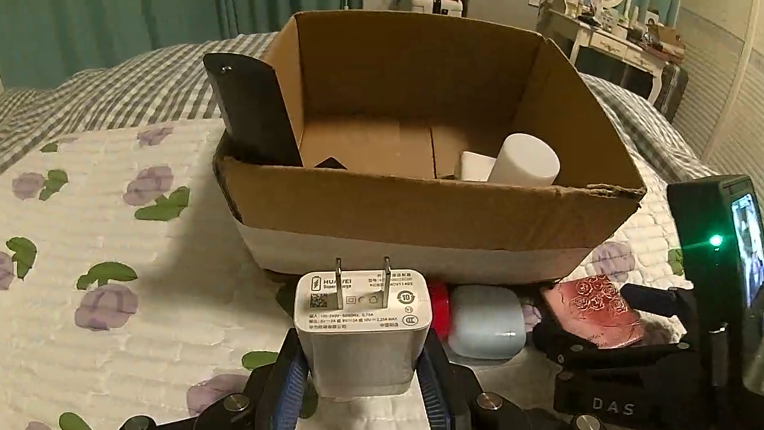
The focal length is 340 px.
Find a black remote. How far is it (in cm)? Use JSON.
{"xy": [252, 112], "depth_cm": 11.5}
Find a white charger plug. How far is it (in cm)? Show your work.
Pixel: (362, 333)
Opposite edges: (295, 328), (428, 331)
Apparent span = sqrt((428 - 295)^2 + (331 - 328)^2) = 133 px
Physical span ≈ 3.8 cm
Depth = focal length * physical span / apparent span = 340 * 3.8 / 133 = 9.7 cm
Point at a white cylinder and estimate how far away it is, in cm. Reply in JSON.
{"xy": [526, 159], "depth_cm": 14.9}
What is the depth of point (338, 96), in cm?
29.4
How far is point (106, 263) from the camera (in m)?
0.198
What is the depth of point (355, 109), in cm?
30.6
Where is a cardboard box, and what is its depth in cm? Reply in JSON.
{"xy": [429, 217], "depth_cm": 14.7}
